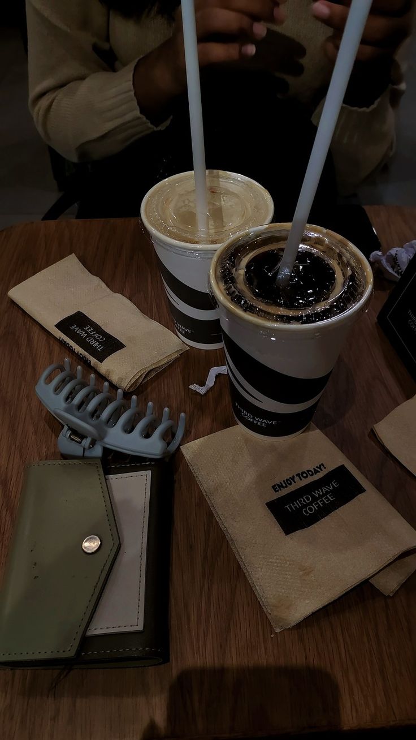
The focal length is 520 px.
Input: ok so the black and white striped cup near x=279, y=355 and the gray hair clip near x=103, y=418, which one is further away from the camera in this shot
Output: the gray hair clip
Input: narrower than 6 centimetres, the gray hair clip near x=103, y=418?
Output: yes
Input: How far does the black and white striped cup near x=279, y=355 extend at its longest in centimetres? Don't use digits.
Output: twelve centimetres
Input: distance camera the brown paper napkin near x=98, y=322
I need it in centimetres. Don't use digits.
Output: forty centimetres
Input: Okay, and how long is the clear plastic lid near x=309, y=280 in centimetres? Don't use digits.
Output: nine centimetres
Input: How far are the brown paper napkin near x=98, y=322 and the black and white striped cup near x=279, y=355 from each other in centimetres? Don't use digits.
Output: eighteen centimetres
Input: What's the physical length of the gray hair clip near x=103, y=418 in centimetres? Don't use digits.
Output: nine centimetres
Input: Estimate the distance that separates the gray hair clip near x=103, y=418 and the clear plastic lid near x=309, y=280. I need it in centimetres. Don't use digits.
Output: fifteen centimetres
